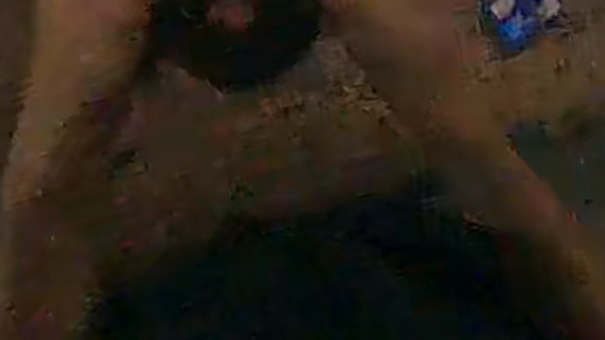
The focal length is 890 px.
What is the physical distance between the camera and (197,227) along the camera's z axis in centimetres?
47.4

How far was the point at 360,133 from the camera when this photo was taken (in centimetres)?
48.4

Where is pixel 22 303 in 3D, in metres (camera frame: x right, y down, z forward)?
(-0.131, 0.062, 0.434)

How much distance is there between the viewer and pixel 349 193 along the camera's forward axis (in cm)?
49.1

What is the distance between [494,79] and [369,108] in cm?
22.8

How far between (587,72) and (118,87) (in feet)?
1.35

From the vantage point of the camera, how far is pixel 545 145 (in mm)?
697

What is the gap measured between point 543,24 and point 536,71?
3.8 cm

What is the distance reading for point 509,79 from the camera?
68.0cm

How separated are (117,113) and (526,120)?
1.188 feet

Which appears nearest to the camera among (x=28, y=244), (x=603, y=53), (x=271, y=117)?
(x=28, y=244)

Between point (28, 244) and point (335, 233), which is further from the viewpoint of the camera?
point (335, 233)

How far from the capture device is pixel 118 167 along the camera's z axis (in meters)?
0.45

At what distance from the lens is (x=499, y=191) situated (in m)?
0.50

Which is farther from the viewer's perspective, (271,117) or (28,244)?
(271,117)

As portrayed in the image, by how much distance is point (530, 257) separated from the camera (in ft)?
1.63

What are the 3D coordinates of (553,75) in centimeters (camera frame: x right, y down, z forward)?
(20.0, -7.5, 69.4)

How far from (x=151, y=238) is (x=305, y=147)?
0.09m

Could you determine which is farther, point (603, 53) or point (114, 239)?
point (603, 53)

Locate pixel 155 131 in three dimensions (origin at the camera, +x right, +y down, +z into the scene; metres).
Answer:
(-0.075, -0.020, 0.459)

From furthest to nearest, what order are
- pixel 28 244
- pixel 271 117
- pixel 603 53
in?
1. pixel 603 53
2. pixel 271 117
3. pixel 28 244

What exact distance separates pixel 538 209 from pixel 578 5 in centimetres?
26.0

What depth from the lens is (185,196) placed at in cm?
47.1
